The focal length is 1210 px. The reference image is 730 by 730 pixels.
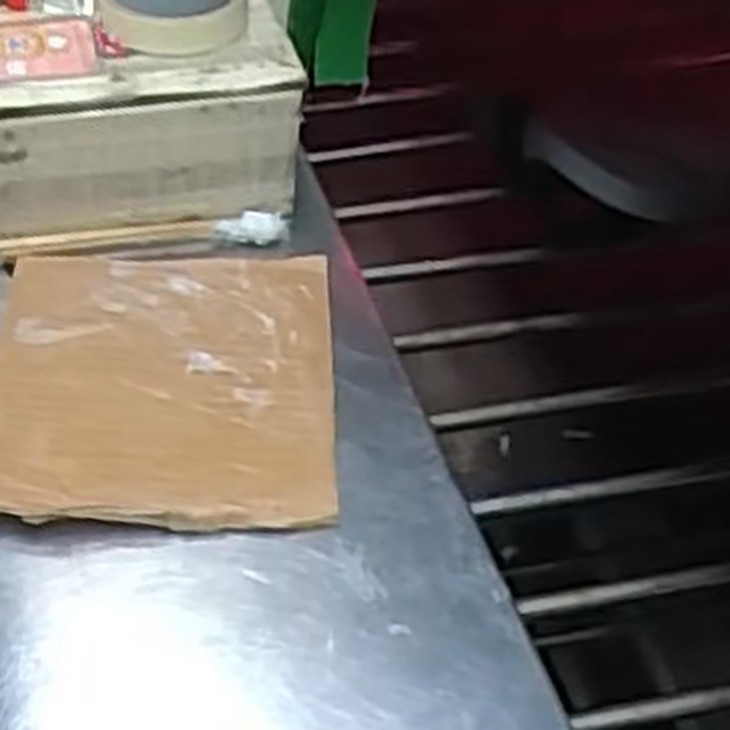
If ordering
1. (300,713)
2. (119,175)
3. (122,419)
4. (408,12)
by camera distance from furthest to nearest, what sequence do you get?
(408,12) → (119,175) → (122,419) → (300,713)

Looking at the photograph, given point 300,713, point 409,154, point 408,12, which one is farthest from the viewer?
point 408,12

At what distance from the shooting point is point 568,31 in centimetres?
106.2

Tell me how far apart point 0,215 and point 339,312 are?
0.652 feet

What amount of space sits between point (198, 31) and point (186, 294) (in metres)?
0.148

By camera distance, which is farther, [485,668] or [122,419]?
[122,419]

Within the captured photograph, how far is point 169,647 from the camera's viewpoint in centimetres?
50.3

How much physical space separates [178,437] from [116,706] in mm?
146

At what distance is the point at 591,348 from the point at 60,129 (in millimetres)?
354

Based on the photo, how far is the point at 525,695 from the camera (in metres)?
0.506

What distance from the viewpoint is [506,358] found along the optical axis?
2.618ft

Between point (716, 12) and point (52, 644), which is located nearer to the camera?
point (52, 644)

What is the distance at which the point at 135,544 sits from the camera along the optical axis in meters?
0.540

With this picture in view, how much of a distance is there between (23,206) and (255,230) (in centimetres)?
13.3

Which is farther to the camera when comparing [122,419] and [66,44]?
[66,44]

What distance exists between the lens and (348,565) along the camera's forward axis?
0.549 metres

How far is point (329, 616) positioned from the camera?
52.4cm

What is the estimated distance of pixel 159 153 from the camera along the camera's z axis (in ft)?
2.189

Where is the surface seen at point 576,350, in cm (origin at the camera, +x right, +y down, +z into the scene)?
(13.0, -0.8, 78.3)

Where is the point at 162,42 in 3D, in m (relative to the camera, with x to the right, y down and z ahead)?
(-0.112, -0.178, 0.673)

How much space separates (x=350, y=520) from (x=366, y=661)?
0.078 m

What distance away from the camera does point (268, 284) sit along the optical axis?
0.678 metres

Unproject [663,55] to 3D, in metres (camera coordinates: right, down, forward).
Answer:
(0.233, -0.244, 1.026)
